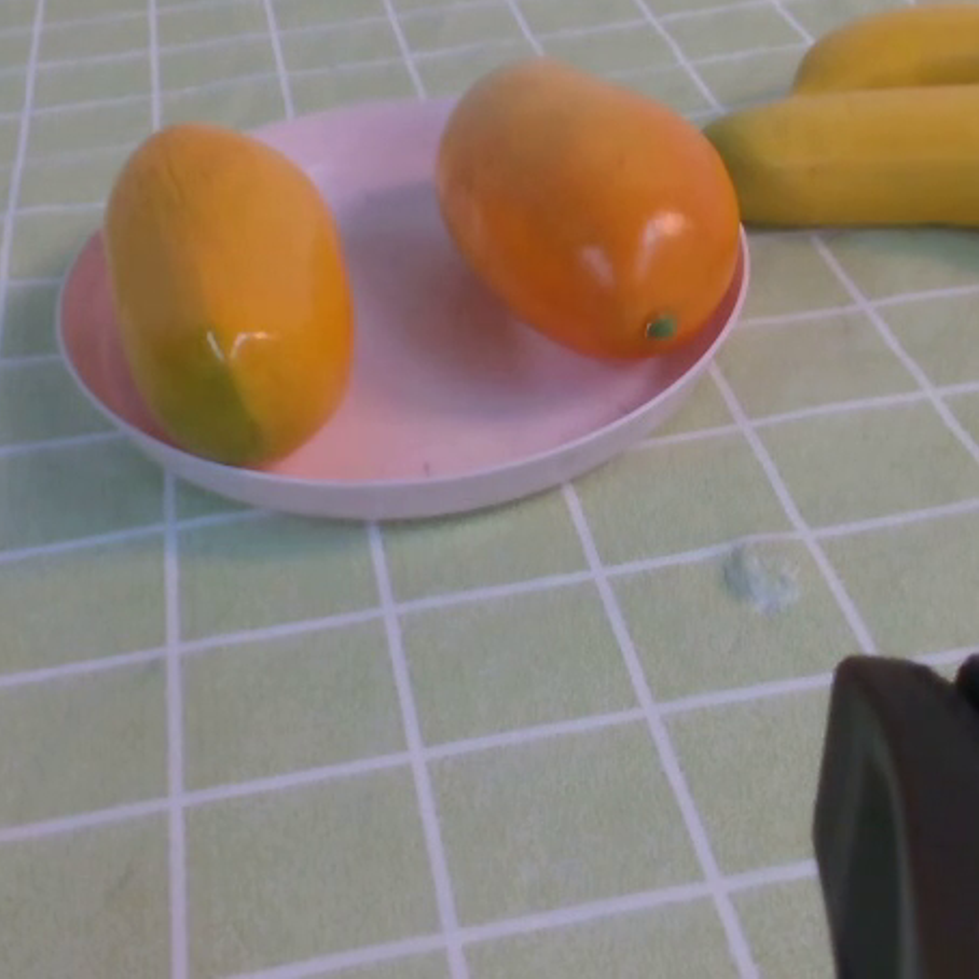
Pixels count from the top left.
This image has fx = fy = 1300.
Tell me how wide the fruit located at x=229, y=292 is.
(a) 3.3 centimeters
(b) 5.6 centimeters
b
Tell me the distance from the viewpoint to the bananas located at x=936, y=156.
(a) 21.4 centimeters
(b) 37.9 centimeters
b
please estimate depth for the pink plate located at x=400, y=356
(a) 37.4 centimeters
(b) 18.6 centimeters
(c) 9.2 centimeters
a
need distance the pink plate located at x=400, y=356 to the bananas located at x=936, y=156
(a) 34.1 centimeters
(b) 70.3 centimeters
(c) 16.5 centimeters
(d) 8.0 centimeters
c
